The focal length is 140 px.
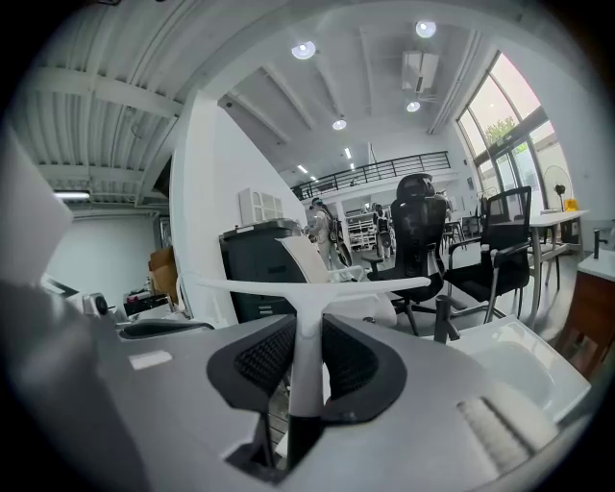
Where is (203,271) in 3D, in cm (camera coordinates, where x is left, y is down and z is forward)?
(66.6, 17.7, 78.1)

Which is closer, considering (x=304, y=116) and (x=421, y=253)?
(x=421, y=253)

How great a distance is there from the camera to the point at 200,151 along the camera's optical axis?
2.617 feet

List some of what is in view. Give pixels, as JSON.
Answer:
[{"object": "handle", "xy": [305, 327]}]

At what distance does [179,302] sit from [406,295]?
4.225 ft

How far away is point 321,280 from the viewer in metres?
0.832

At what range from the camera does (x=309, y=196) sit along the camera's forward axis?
244.86 inches

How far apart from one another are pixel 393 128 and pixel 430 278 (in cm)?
581.5

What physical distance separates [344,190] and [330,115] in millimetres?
2875

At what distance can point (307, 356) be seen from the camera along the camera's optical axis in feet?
0.293

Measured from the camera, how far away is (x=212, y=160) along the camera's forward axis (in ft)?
2.960

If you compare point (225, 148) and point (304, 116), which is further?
point (304, 116)

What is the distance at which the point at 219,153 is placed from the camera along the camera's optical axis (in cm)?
187.6

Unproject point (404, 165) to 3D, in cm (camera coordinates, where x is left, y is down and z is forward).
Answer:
(-337.4, -276.4, 424.5)

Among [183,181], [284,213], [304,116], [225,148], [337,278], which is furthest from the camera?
[304,116]

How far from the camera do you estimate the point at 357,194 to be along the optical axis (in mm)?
5287

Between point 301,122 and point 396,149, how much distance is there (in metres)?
3.609

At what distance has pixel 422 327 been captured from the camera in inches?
31.60
